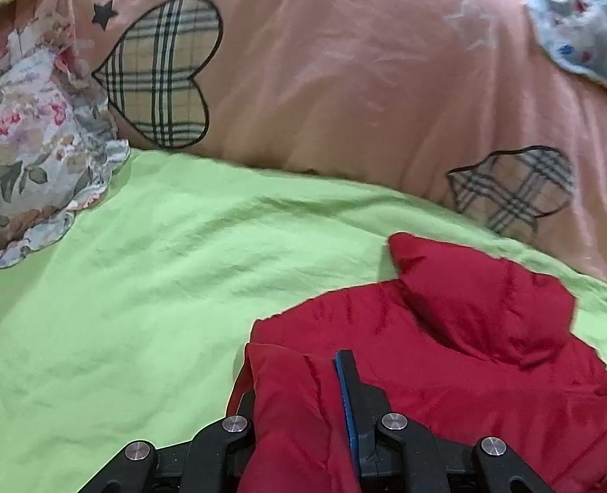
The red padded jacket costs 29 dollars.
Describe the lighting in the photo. Fairly even indoor lighting
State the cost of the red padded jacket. The red padded jacket costs 29 dollars.
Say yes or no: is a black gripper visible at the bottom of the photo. Yes, it is
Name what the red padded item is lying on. A light green sheet
which is nearer, the spot at 320,142 or the green sheet at pixel 108,318 The green sheet at pixel 108,318.
